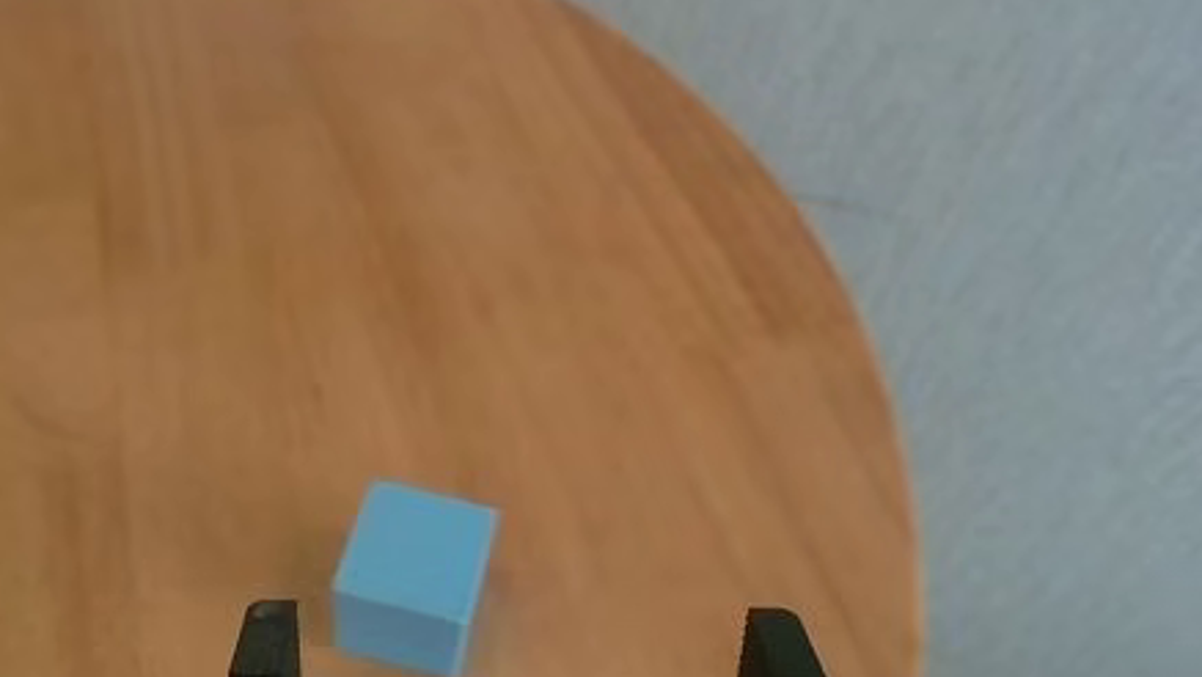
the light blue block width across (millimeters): 31
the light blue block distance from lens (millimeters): 239
